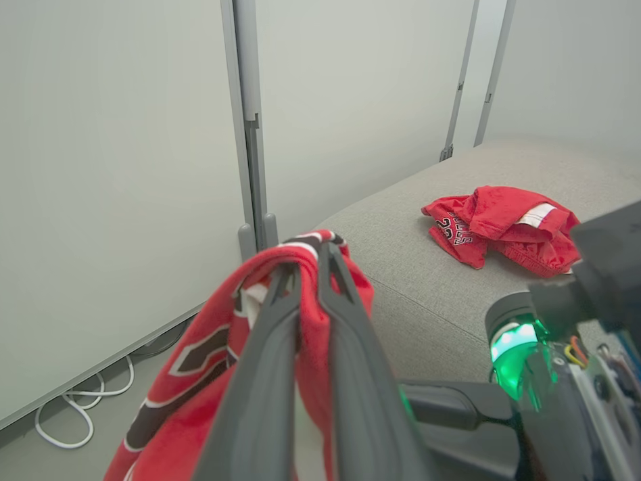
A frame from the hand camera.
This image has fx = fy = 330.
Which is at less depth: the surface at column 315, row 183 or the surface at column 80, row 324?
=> The surface at column 80, row 324
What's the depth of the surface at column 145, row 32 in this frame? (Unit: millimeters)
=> 512 mm
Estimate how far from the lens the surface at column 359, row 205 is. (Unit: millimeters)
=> 695 mm
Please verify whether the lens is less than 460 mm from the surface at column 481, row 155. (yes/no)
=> No
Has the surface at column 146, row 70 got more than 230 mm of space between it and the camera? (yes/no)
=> Yes
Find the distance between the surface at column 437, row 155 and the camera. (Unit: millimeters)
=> 1465 mm
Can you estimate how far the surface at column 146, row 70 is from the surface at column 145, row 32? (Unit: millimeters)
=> 59 mm
